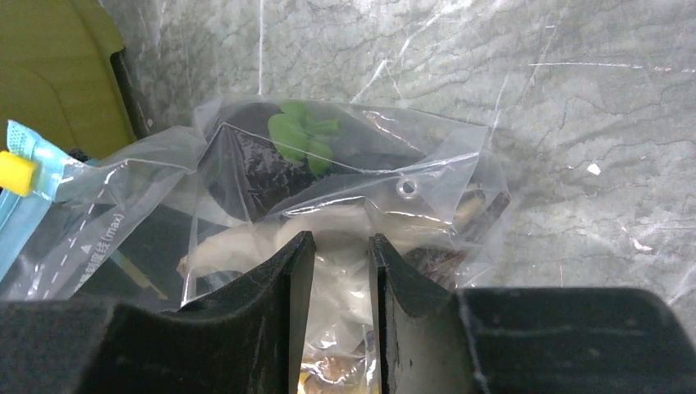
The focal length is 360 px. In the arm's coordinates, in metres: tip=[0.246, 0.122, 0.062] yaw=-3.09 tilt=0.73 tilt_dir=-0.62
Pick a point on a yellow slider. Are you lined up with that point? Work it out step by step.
Yellow slider: at (18, 168)
Where the gripper would land if lowered vertically: (345, 236)
Offset right in the image ≈ -0.117 m
Offset up in the image ≈ 0.028 m
Image right, in the arm's axes = (cos(yaw), sin(yaw)) = (cos(-3.09), sin(-3.09)) = (-0.999, -0.052)
Image up, in the arm's axes = (-sin(yaw), cos(yaw)) = (0.052, -0.999)
Move = offset right × image right + offset up × image up = -0.117 × (-0.999, -0.052) + 0.028 × (0.052, -0.999) = (0.118, -0.022) m
New position = tip + move = (0.246, 0.122) + (0.118, -0.022) = (0.364, 0.100) m
Distance to move = √(0.118² + (-0.022)²) = 0.120 m
Lined up (within 0.02 m)? 0.120 ≥ 0.02, so no
